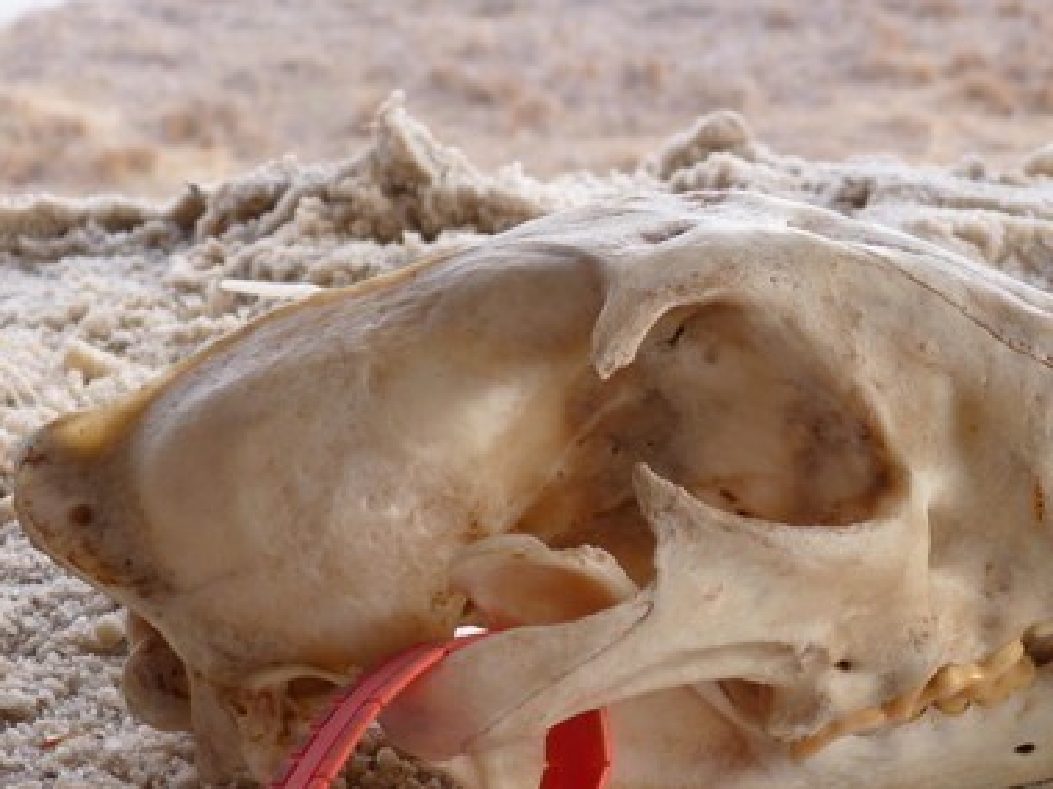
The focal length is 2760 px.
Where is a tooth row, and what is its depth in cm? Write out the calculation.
Position in the image: (935, 696)
Edges: (791, 748), (1029, 663)
Apparent span = sqrt((1029 - 791)^2 + (748 - 663)^2) = 253 px
Actual span: about 4.4 cm
Distance = focal length * actual span / apparent span = 2760 * 4.4 / 253 = 48.0 cm
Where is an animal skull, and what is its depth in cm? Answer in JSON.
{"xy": [666, 527], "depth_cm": 44.2}
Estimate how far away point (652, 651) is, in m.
0.442
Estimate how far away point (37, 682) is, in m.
0.550
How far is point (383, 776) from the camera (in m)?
0.505
